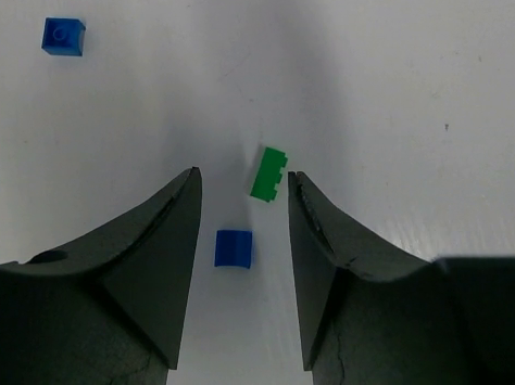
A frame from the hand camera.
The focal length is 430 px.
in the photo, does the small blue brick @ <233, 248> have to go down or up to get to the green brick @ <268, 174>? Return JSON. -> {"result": "up"}
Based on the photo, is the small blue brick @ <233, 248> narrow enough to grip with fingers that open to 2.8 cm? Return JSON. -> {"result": true}
